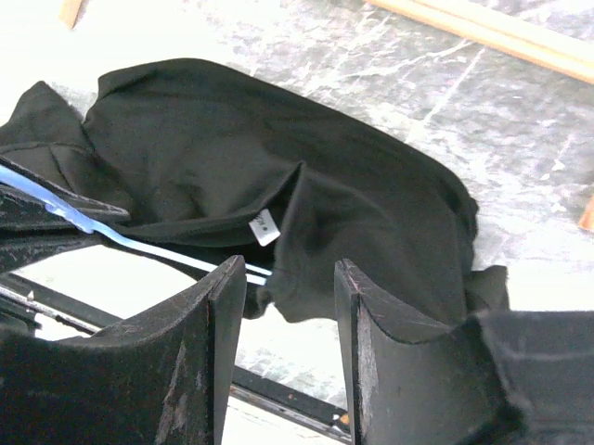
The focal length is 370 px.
The surface at x=311, y=40 — depth?
A. 15 inches B. 8 inches
A.
Which would the camera see as farther away: the surface at x=271, y=44 or the surface at x=197, y=328?
A. the surface at x=271, y=44 B. the surface at x=197, y=328
A.
Which one is farther, camera-wise: the surface at x=298, y=408 or the surface at x=406, y=336?
A. the surface at x=406, y=336 B. the surface at x=298, y=408
B.
How much is the distance from the surface at x=406, y=336 to the surface at x=32, y=157?
A. 13 inches B. 26 inches C. 9 inches D. 18 inches
D.
Quick one: depth of the surface at x=539, y=64?
A. 7 inches B. 14 inches
B.
Guess how far the surface at x=32, y=157 is from the lens.
A. 16 inches B. 27 inches
A.
